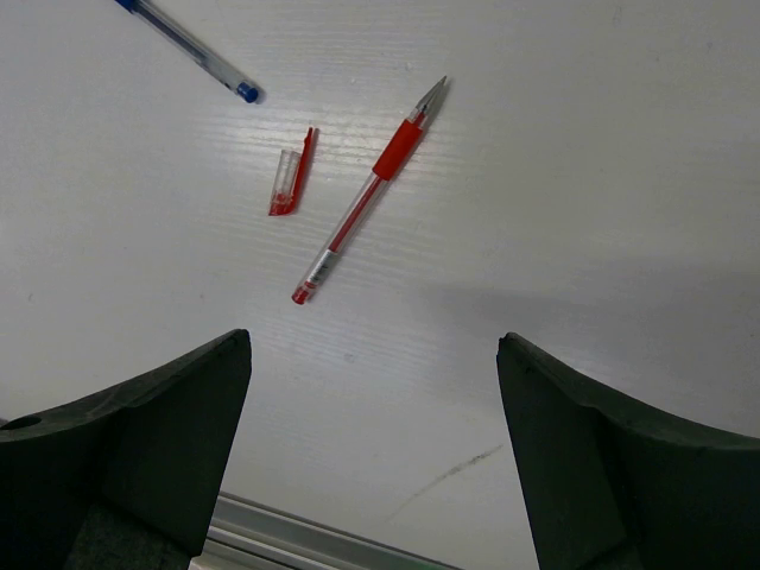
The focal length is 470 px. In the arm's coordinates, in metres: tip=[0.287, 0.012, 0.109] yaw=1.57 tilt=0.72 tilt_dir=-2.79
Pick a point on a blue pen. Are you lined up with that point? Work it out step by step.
Blue pen: at (228, 76)
Spot straight below the gripper: (434, 284)
Gap right in the image ≈ -0.109 m
Gap up in the image ≈ 0.106 m
Image right, in the arm's axes = (cos(yaw), sin(yaw)) = (cos(1.57), sin(1.57)) = (0.001, 1.000)
Image up, in the arm's axes = (-sin(yaw), cos(yaw)) = (-1.000, 0.001)
Move = gap right × image right + gap up × image up = -0.109 × (0.001, 1.000) + 0.106 × (-1.000, 0.001) = (-0.106, -0.109) m
Goal = tip + move = (0.287, 0.012) + (-0.106, -0.109) = (0.181, -0.097) m
Length of the move = √((-0.106)² + (-0.109)²) = 0.152 m
Lined up (within 0.02 m)? 0.152 ≥ 0.02, so no
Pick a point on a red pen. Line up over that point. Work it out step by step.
Red pen: at (399, 149)
Spot straight below the gripper: (434, 284)
Gap right in the image ≈ -0.016 m
Gap up in the image ≈ 0.066 m
Image right, in the arm's axes = (cos(yaw), sin(yaw)) = (cos(1.57), sin(1.57)) = (0.001, 1.000)
Image up, in the arm's axes = (-sin(yaw), cos(yaw)) = (-1.000, 0.001)
Move = gap right × image right + gap up × image up = -0.016 × (0.001, 1.000) + 0.066 × (-1.000, 0.001) = (-0.066, -0.016) m
Goal = tip + move = (0.287, 0.012) + (-0.066, -0.016) = (0.221, -0.004) m
Length of the move = √((-0.066)² + (-0.016)²) = 0.068 m
Lined up before moving (within 0.02 m)? 0.068 ≥ 0.02, so no
